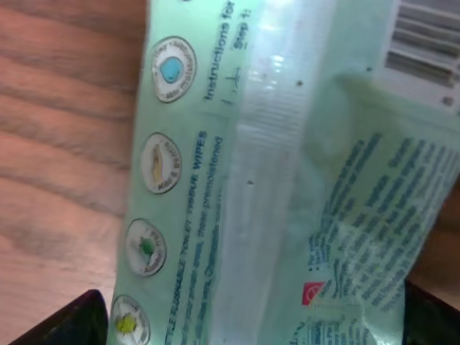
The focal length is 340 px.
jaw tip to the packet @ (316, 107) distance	6 centimeters
